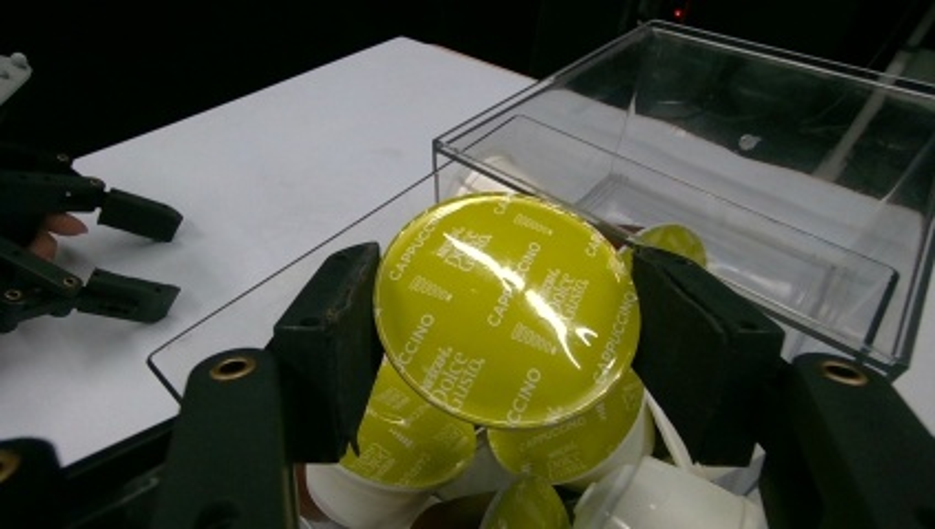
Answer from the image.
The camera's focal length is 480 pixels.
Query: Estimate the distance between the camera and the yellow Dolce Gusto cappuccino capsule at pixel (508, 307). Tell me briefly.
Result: About 3.3 inches.
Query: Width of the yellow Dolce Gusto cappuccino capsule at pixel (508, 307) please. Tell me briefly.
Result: Looks like 1.8 inches.
